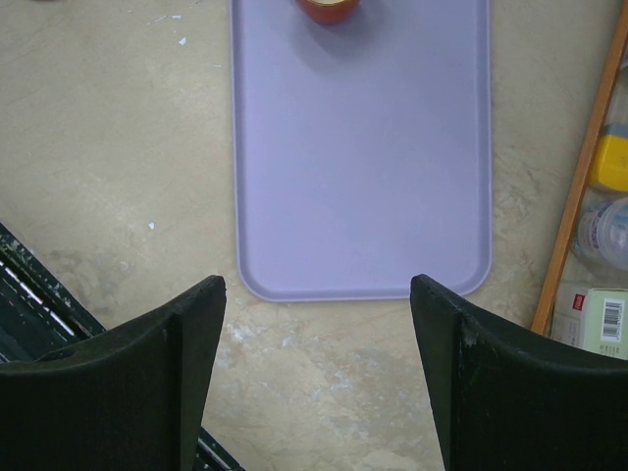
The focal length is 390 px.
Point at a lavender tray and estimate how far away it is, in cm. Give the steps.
Location: (363, 113)
Opposite edges: (235, 151), (489, 148)
Size in pixels = sqrt((489 - 235)^2 + (151 - 148)^2) = 254 px
True size ≈ 22.2 cm
Distance = focal length * true size / size in pixels = 390 * 22.2 / 254 = 34.1 cm
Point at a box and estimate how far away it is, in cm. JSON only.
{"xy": [590, 324], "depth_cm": 29.2}
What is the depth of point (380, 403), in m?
0.353
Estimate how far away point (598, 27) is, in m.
0.338
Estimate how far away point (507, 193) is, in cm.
34.5
